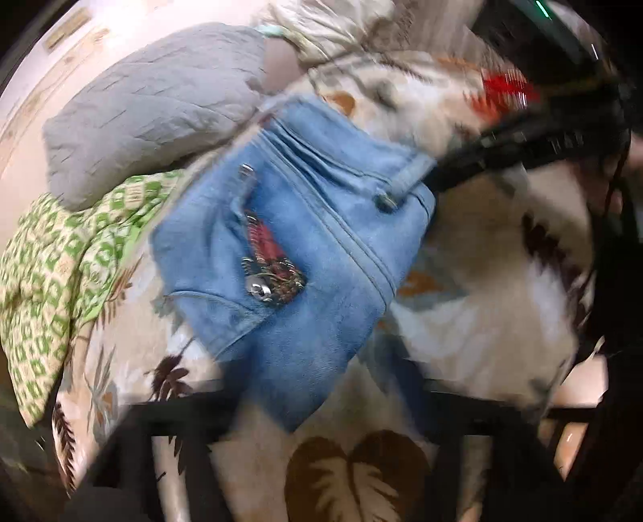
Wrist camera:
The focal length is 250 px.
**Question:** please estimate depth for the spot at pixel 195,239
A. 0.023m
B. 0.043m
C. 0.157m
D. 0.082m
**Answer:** C. 0.157m

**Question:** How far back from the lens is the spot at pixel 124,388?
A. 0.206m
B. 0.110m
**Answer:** A. 0.206m

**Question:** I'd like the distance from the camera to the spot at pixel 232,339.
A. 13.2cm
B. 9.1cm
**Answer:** A. 13.2cm

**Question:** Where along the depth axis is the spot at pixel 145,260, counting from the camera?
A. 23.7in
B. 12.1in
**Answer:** B. 12.1in

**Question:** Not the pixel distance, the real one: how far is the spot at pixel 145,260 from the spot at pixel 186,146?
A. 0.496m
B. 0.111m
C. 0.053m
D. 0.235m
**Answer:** D. 0.235m

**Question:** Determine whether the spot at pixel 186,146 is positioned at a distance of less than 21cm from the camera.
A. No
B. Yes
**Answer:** A. No

